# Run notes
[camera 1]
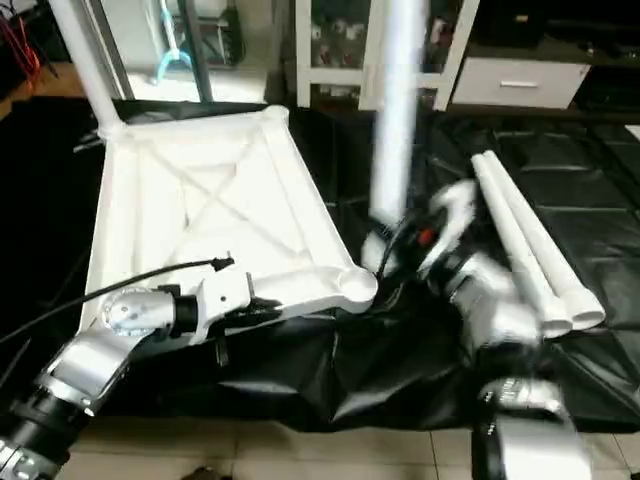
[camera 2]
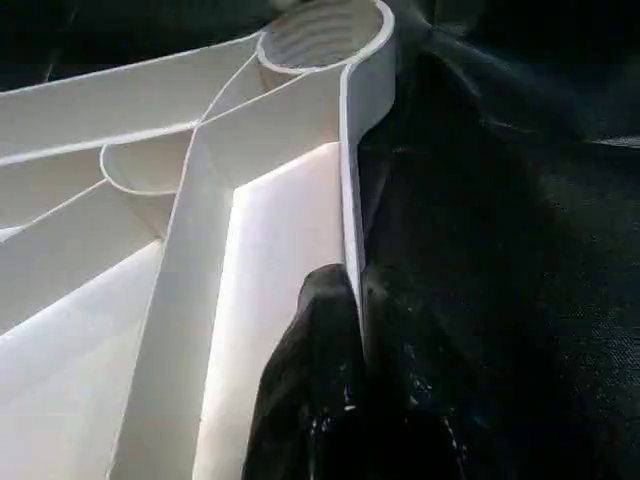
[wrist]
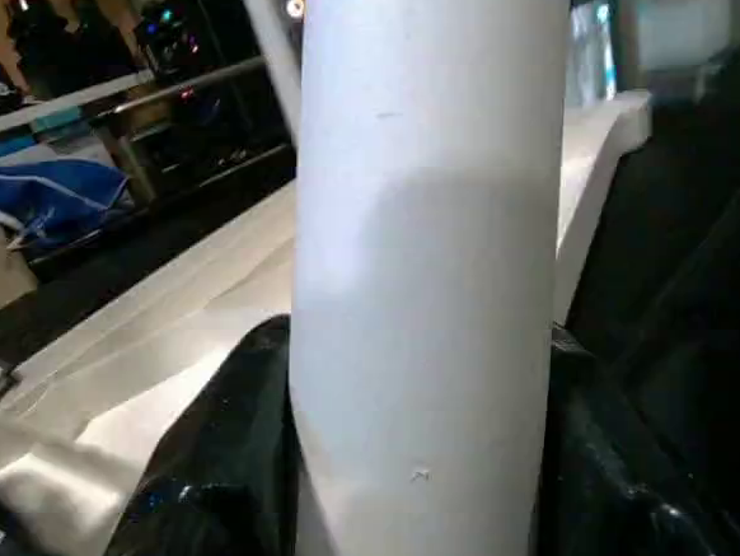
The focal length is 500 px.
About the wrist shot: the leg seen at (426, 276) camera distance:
0.06 m
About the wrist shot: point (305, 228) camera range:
0.08 m
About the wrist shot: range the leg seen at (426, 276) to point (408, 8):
0.03 m
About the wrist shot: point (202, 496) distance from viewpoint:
0.06 m
